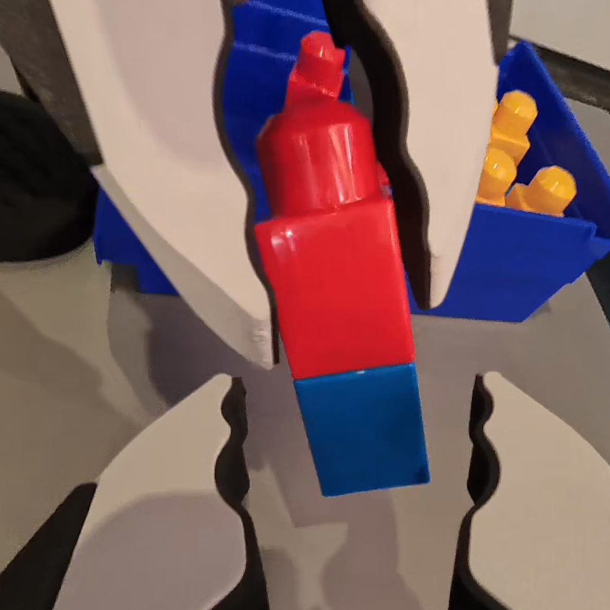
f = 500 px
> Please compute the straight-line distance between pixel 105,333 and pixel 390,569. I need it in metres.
That's roughly 0.193 m.
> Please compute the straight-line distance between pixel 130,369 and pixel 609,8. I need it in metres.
That's roughly 3.372 m.
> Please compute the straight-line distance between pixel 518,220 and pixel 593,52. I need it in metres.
That's roughly 3.315 m.
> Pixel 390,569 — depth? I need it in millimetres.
It's roughly 226 mm from the lens.
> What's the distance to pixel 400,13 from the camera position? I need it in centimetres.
Roughly 10.6 cm from the viewpoint.
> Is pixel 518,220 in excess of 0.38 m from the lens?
No.
